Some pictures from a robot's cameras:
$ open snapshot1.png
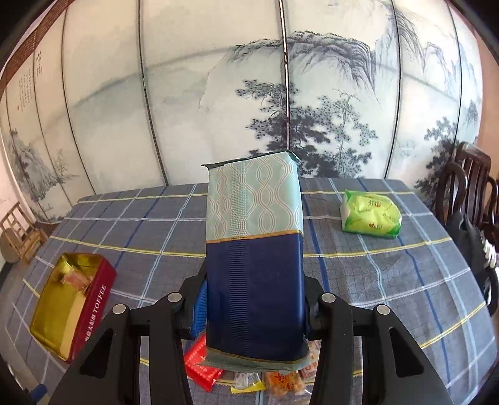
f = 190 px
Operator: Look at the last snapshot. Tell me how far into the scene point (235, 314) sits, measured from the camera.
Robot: Close to 0.080 m.
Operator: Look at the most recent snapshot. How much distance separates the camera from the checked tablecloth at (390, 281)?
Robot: Maybe 0.262 m.
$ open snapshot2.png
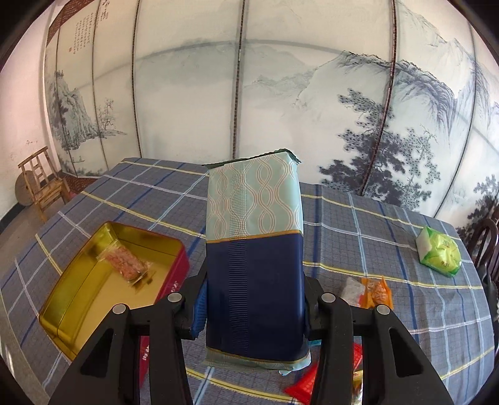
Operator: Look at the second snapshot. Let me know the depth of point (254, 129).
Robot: 0.625 m from the camera.
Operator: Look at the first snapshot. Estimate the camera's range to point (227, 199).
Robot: Looks like 0.106 m.
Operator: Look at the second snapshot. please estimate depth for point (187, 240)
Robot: About 0.333 m.
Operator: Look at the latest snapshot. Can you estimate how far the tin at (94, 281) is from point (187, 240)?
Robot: Straight line: 0.197 m.
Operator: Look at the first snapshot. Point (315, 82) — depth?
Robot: The depth is 0.500 m.
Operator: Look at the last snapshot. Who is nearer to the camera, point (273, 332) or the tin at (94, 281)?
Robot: It's point (273, 332).
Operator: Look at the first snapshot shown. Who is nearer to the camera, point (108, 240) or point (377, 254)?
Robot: Pretty sure it's point (377, 254).
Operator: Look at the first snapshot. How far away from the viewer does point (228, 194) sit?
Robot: Roughly 0.106 m.
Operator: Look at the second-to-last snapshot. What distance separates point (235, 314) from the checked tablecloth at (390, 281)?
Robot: Approximately 0.326 m.
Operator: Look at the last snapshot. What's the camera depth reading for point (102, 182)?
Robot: About 0.484 m.
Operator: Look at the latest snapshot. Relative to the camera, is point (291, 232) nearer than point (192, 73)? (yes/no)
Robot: yes
